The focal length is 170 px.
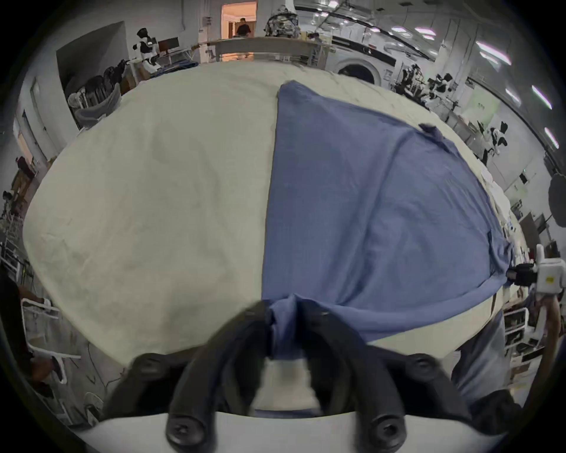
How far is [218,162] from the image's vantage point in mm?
182

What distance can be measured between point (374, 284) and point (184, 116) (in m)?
0.386

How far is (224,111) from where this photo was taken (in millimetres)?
236

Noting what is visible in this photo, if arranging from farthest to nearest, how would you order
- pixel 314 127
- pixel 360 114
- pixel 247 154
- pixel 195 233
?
pixel 360 114 > pixel 314 127 > pixel 247 154 > pixel 195 233

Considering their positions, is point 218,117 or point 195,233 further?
point 218,117

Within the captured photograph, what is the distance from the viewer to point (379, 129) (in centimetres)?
27.3

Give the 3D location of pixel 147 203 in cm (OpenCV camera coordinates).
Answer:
(-15.2, -2.6, 14.8)

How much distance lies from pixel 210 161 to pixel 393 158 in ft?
0.952

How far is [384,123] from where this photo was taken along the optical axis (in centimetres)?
29.0

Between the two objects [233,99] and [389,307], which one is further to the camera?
[233,99]

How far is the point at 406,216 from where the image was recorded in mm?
203

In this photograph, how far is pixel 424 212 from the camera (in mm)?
208

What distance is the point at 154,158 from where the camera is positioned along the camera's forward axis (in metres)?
0.173

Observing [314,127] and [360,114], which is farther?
[360,114]

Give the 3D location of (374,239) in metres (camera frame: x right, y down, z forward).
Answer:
(0.109, 0.015, 0.182)

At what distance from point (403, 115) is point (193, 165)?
0.633 metres

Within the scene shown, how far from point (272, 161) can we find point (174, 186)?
0.398 feet

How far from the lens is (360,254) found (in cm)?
17.7

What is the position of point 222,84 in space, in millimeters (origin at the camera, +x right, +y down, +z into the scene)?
(-157, -365, 311)

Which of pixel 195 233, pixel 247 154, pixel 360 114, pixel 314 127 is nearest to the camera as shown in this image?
pixel 195 233

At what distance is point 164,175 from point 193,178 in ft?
0.137

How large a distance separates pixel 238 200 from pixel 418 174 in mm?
317

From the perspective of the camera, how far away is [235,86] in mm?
305
